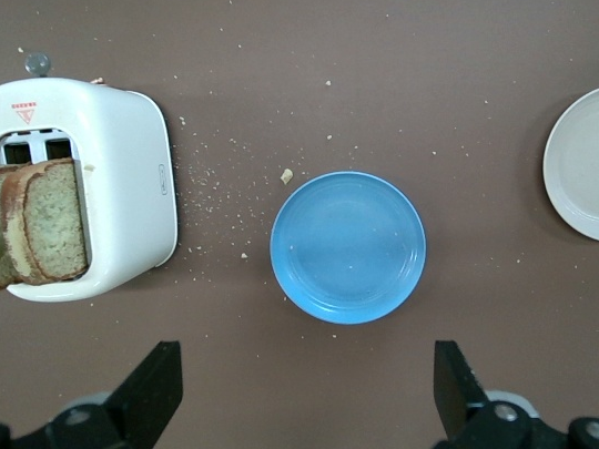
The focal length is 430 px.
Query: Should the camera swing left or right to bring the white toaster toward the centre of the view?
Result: Left
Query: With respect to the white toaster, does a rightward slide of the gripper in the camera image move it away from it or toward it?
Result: Away from it
